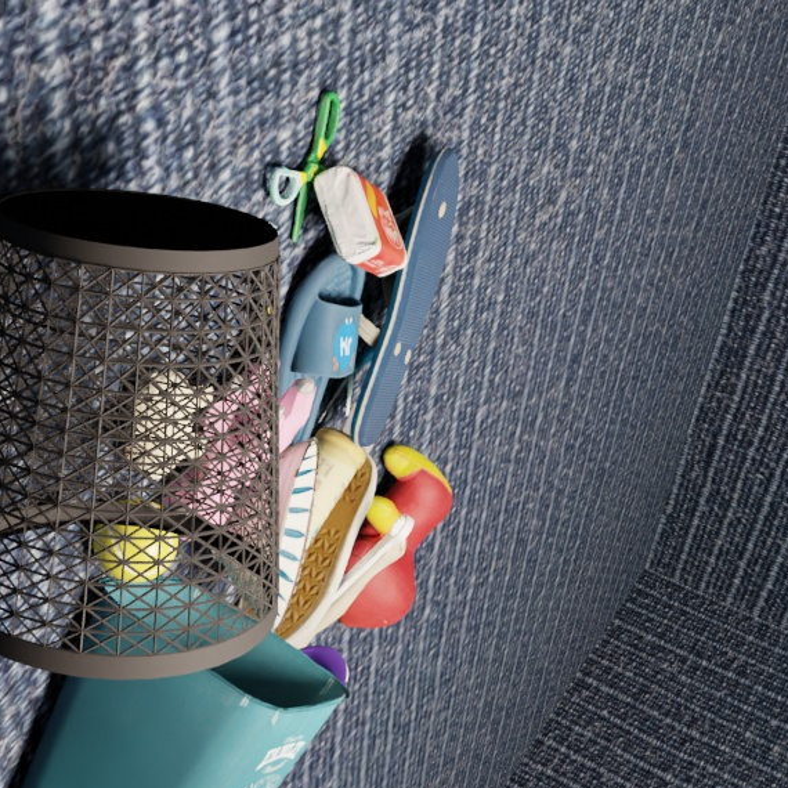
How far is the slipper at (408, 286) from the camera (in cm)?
122.5
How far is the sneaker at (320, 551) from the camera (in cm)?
130.8
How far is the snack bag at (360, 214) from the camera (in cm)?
107.4
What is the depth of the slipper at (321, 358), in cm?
115.0
